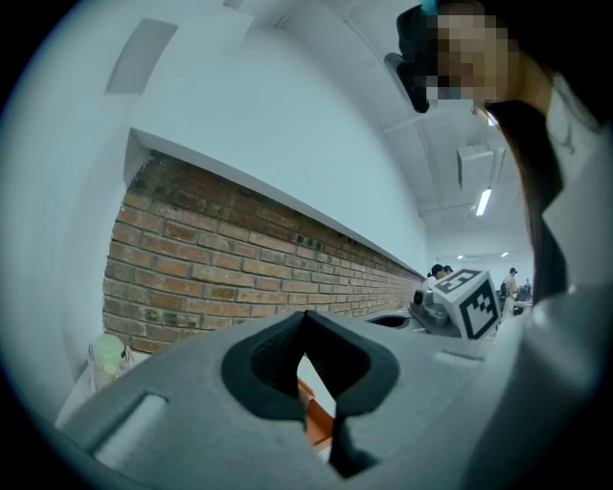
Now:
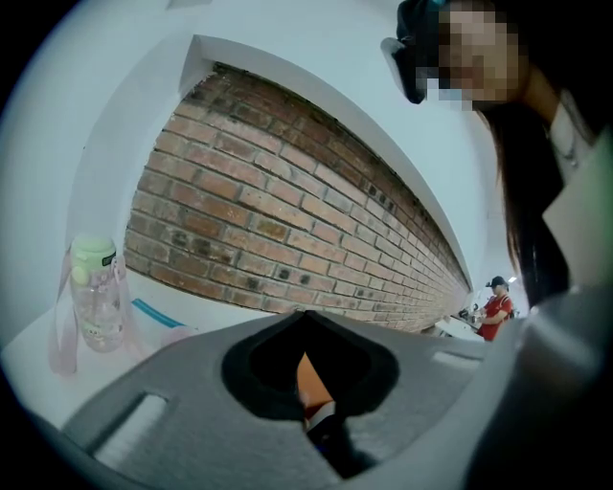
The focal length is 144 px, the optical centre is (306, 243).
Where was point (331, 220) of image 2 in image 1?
[269, 273]
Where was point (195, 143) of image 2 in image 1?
[147, 232]
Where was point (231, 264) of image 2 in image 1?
[197, 327]
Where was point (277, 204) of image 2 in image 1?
[223, 273]
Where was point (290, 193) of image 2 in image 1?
[232, 261]
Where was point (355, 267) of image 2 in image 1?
[299, 302]
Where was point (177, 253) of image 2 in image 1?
[152, 326]
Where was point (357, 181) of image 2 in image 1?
[285, 236]
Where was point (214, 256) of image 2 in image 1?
[182, 324]
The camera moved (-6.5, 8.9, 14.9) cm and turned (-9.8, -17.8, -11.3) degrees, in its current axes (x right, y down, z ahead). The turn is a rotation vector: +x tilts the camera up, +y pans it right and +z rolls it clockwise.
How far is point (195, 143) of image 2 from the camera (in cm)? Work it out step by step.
Match in image 1: (147, 232)
Lens distortion: too large to triangulate
Estimated depth ~ 29.1 cm
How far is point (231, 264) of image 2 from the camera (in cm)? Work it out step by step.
Match in image 1: (197, 327)
Lens distortion: too large to triangulate
Estimated depth ~ 39.1 cm
